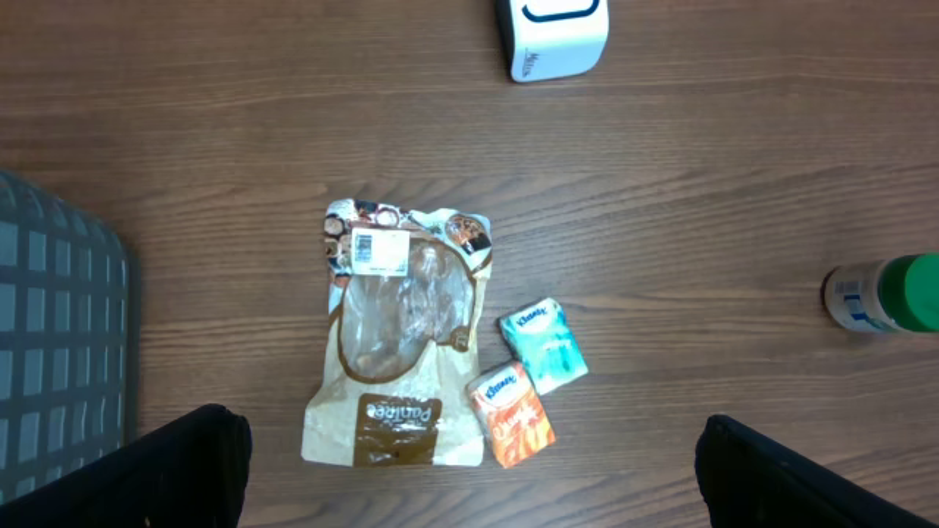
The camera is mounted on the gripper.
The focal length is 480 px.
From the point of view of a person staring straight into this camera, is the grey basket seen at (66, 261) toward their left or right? right
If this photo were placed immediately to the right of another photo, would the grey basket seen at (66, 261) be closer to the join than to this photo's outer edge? yes
